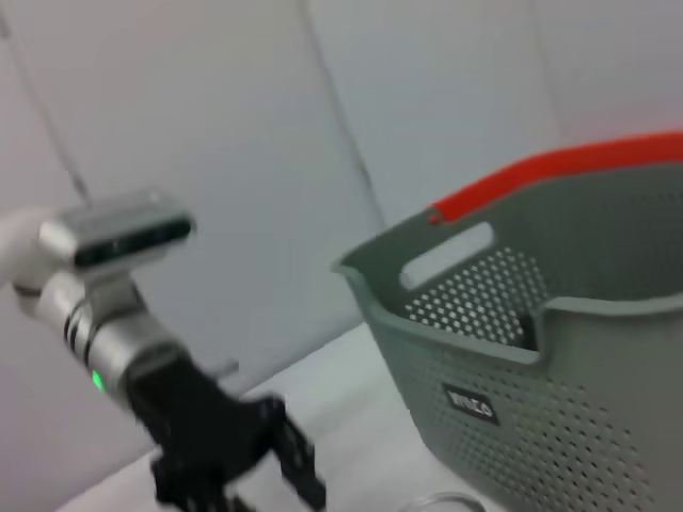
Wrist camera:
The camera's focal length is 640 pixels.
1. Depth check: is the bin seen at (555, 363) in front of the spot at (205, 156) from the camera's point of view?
Yes.
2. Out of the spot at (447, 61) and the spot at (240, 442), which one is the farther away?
It would be the spot at (447, 61).
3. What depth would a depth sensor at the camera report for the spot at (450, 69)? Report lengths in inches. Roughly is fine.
That's 28 inches.
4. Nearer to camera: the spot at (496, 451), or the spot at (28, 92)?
The spot at (496, 451) is nearer the lens.
